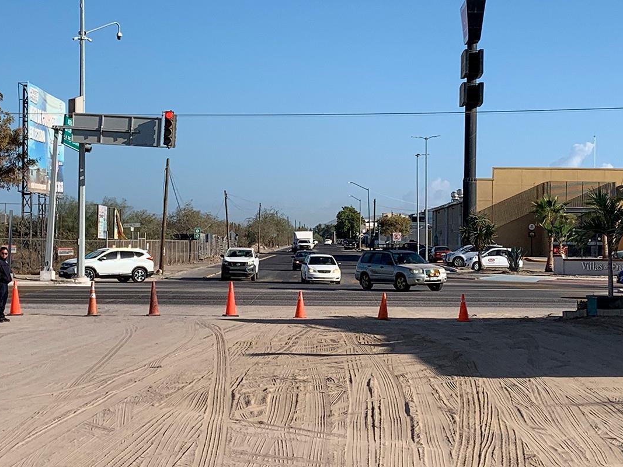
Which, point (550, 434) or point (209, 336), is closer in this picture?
point (550, 434)

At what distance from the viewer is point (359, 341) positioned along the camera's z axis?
47.5 feet

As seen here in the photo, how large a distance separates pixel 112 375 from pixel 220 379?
1654mm

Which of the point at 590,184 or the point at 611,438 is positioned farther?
the point at 590,184

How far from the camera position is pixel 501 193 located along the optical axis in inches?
2969

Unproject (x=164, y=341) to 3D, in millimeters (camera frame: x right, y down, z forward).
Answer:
(-2795, 2066, 14645)

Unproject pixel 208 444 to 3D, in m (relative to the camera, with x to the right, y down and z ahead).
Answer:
(-1.01, 2.07, 7.51)

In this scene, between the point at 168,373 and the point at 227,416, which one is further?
the point at 168,373

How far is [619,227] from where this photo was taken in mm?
18438

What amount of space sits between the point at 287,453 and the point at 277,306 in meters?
16.3

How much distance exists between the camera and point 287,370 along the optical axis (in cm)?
1127

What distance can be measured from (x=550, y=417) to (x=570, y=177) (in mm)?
70664

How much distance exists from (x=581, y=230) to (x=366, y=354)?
924 cm

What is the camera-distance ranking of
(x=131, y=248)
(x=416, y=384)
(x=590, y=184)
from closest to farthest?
(x=416, y=384) < (x=131, y=248) < (x=590, y=184)

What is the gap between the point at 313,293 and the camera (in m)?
29.5

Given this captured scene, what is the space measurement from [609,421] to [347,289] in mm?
24669

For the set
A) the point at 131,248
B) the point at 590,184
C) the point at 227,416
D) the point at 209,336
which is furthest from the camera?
the point at 590,184

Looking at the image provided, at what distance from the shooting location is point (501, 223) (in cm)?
7498

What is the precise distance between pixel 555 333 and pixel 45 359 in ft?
30.8

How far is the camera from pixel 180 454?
282 inches

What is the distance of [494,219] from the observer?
74.8 m

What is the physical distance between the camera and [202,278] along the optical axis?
43.3 m

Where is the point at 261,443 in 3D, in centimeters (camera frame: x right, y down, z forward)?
(-49, 207, 753)
